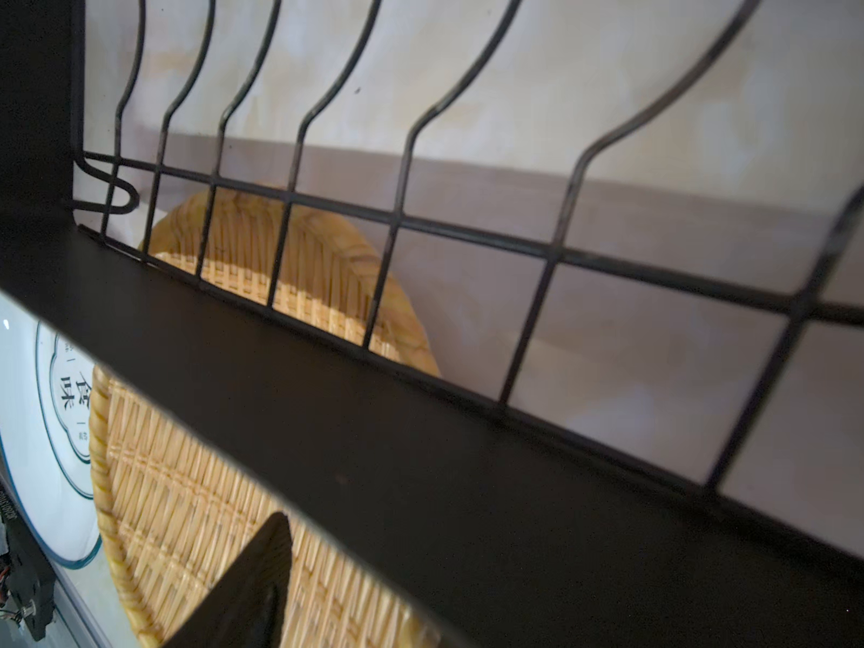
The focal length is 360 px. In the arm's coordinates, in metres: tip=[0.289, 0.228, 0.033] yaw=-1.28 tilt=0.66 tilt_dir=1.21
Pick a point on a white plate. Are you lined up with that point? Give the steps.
White plate: pixel (38, 368)
Where the gripper would land if it went straight down: (428, 487)
Offset right in the picture ≈ -0.325 m
Offset up in the picture ≈ 0.005 m
Picture right, in the arm's axes = (cos(yaw), sin(yaw)) = (cos(-1.28), sin(-1.28)) = (0.287, -0.958)
Picture up, in the arm's axes = (-sin(yaw), cos(yaw)) = (0.958, 0.287)
Move = offset right × picture right + offset up × picture up = -0.325 × (0.287, -0.958) + 0.005 × (0.958, 0.287) = (-0.088, 0.313) m
New position = tip + move = (0.289, 0.228) + (-0.088, 0.313) = (0.201, 0.541) m
Length of the move = √((-0.088)² + 0.313²) = 0.325 m
Lined up (within 0.02 m)? 0.325 ≥ 0.02, so no
